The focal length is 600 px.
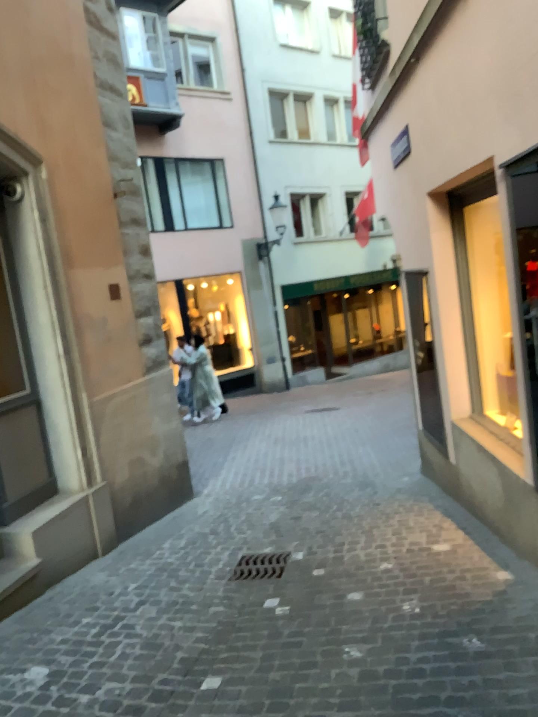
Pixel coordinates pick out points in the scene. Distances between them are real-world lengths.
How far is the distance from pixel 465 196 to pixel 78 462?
341 cm

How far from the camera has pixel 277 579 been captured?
12.6 feet

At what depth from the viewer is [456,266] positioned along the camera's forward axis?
4629 millimetres

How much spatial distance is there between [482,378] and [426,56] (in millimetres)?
2287

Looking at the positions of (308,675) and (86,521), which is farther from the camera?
(86,521)

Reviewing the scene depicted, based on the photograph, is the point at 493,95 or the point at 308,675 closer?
the point at 308,675

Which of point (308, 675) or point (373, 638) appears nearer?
point (308, 675)

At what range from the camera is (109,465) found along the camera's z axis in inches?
193

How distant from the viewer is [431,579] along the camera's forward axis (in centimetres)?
342

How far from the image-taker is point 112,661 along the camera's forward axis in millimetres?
2945

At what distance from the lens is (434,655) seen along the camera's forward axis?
2609mm

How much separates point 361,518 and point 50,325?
9.21 feet

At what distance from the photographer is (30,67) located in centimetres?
439

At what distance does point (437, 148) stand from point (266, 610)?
305 centimetres

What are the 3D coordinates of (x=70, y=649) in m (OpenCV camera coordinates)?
(-1.00, 1.52, 3.07)

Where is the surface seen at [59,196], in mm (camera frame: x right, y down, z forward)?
(-1603, -1187, 4637)

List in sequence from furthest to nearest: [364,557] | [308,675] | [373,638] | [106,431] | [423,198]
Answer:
[106,431], [423,198], [364,557], [373,638], [308,675]

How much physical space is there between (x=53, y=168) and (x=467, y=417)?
370 centimetres

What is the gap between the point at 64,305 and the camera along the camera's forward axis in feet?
15.0

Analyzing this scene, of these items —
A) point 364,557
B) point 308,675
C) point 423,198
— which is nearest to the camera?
point 308,675

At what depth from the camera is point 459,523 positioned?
14.1ft

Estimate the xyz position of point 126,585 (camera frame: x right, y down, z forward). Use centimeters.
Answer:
(-92, 152, 392)

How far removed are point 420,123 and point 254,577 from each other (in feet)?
10.9
